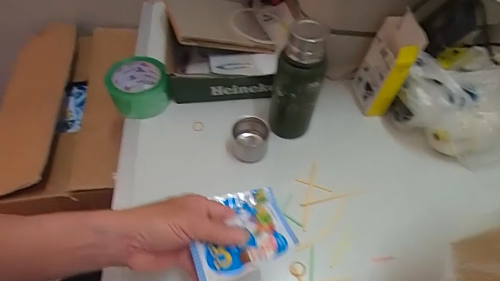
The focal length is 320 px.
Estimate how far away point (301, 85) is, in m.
0.463
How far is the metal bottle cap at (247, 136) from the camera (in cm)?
50.9
